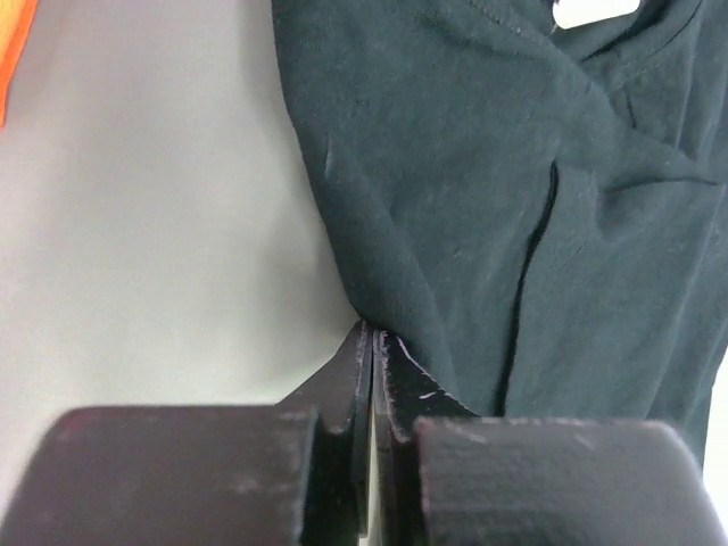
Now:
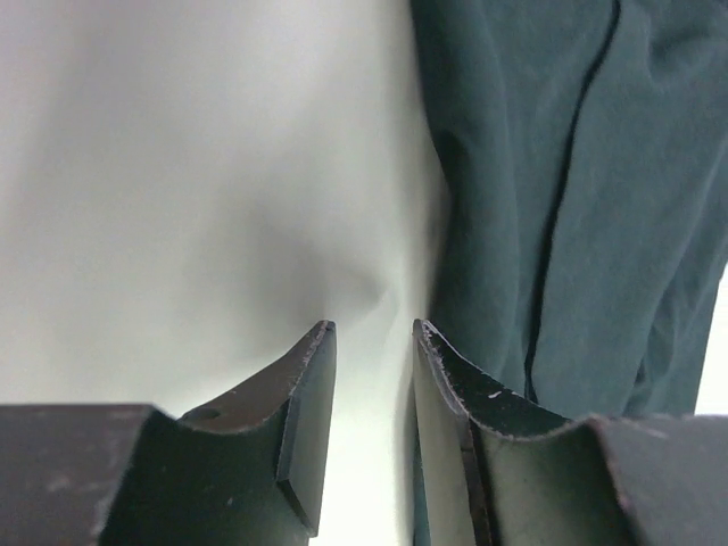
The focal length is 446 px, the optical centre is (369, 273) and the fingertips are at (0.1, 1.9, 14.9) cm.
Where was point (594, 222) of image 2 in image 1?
[553, 375]
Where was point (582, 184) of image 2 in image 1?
[535, 346]
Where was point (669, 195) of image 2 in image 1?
[636, 334]
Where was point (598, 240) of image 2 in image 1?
[561, 392]
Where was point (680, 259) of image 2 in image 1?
[656, 393]
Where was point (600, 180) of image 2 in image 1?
[555, 335]
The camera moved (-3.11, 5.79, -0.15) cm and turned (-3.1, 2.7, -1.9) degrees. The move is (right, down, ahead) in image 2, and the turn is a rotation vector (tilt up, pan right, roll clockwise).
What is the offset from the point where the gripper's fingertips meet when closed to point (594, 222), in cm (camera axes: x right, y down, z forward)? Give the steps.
Same point in image 1: (553, 375)
Lens distortion: small
Without the rotation = (553, 375) rotated by (3.1, -2.7, 1.9) degrees = (524, 354)
Shift in y = 354 − 222 = 132 px
Pixels from centre = 354 − 273 = 81 px
Depth = (focal length × move down − pixels from centre × move ahead) / shift = (446 × 5.79 − 81 × (-0.15)) / 132 = (2582.34 − (-12.15)) / 132 = 2594.49 / 132 = 19.7 cm
Right of the camera = (x − centre x) × depth / focal length = (594 − 369) × 19.7 / 446 = 9.9 cm
Down from the camera = (y − centre y) × depth / focal length = (222 − 273) × 19.7 / 446 = -2.3 cm
From the fingertips = (right, down, depth) − fingertips = (9.9, -2.3, 19.7) − (0.1, 1.9, 14.9) = (9.8, -4.2, 4.8) cm
Between the fingers? no
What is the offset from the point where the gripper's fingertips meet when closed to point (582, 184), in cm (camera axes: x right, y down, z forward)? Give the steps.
Same point in image 1: (535, 346)
Lens distortion: small
Without the rotation = (535, 346) rotated by (3.1, -2.7, 1.9) degrees = (508, 325)
Shift in y = 325 − 184 = 141 px
Pixels from centre = 325 − 273 = 52 px
Depth = (focal length × move down − pixels from centre × move ahead) / shift = (446 × 5.79 − 52 × (-0.15)) / 141 = (2582.34 − (-7.8)) / 141 = 2590.14 / 141 = 18.4 cm
Right of the camera = (x − centre x) × depth / focal length = (582 − 369) × 18.4 / 446 = 8.8 cm
Down from the camera = (y − centre y) × depth / focal length = (184 − 273) × 18.4 / 446 = -3.7 cm
From the fingertips = (right, down, depth) − fingertips = (8.8, -3.7, 18.4) − (0.1, 1.9, 14.9) = (8.7, -5.6, 3.5) cm
Between the fingers? no
